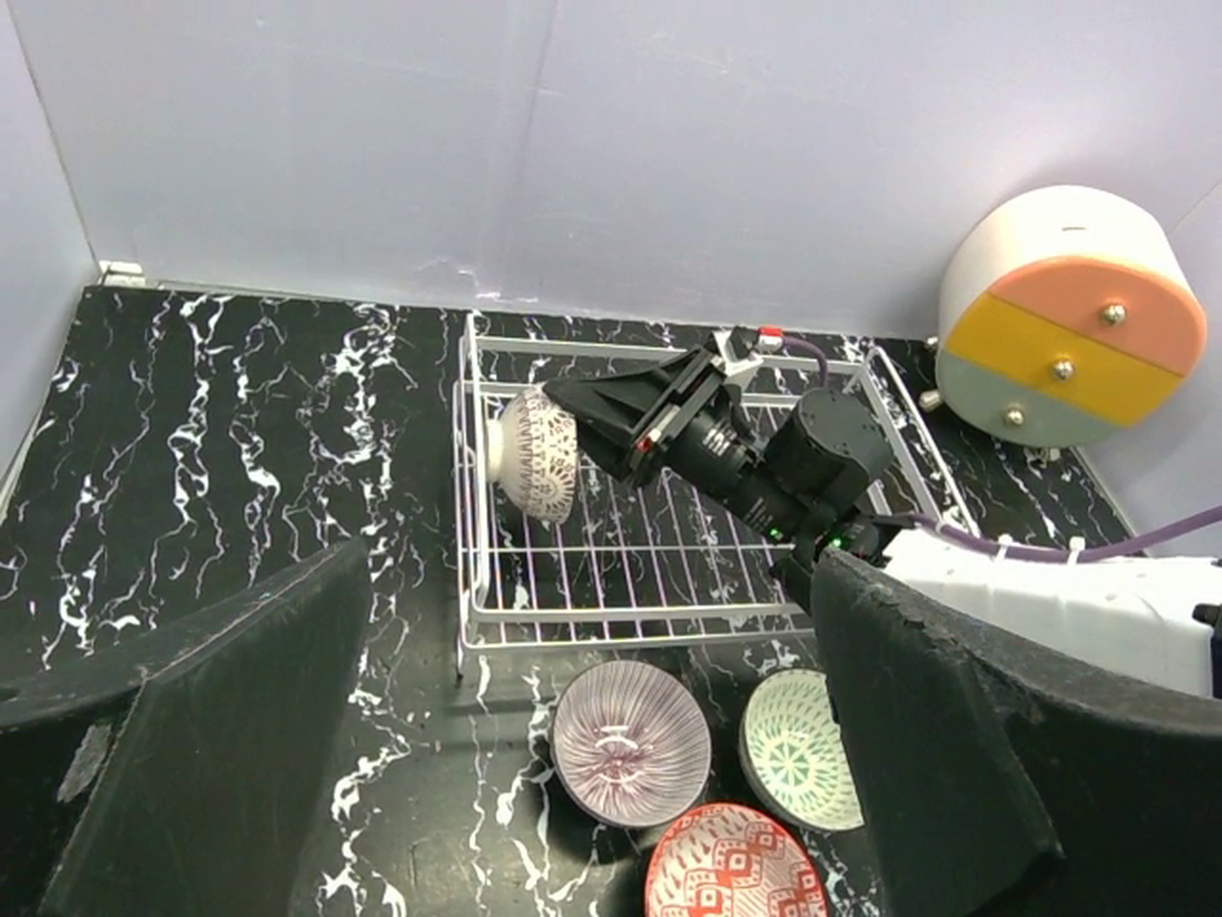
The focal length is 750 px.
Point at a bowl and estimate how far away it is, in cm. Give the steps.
Position in the image: (631, 730)
Endpoints: (631, 661), (631, 828)
Span in the image = 828 - 661 = 167 px
Physical span ≈ 11.0 cm
Depth = focal length · physical span / span in the image = 750 · 11.0 / 167 = 49.4 cm
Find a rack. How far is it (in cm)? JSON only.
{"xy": [652, 564], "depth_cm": 66.6}
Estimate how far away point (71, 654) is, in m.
0.503
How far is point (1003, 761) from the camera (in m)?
0.077
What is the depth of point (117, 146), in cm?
65.3
